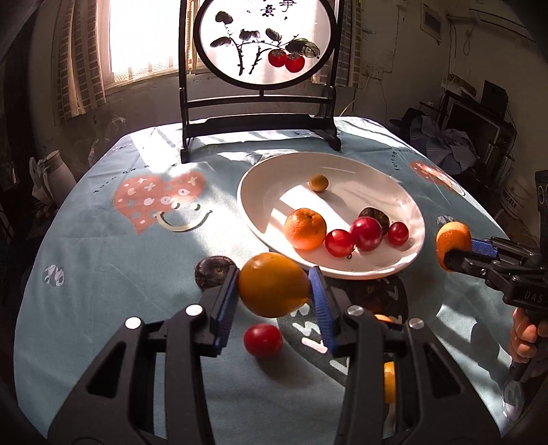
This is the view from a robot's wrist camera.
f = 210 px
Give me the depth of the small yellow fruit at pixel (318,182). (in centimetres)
about 30.4cm
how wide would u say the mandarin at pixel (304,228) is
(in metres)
about 0.044m
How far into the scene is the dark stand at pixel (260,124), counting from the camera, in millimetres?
about 453mm
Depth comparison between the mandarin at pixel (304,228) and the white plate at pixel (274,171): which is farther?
the white plate
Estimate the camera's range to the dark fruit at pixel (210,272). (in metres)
about 0.187m
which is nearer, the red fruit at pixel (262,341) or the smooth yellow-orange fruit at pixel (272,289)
the smooth yellow-orange fruit
